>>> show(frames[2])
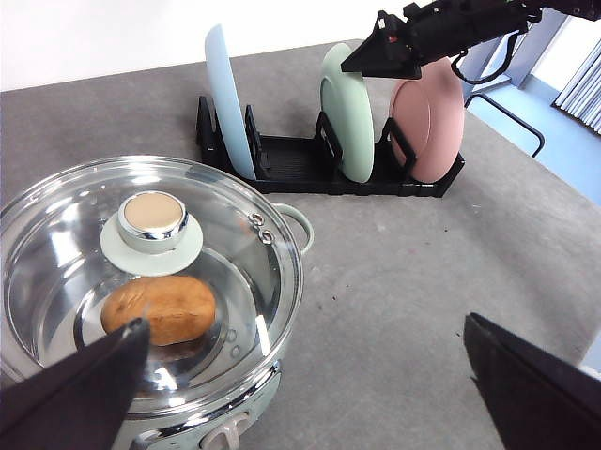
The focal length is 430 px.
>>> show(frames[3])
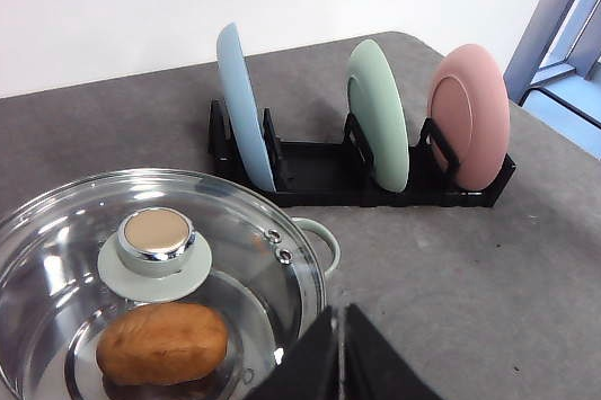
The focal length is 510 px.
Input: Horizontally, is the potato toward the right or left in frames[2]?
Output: left
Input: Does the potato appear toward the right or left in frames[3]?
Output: left
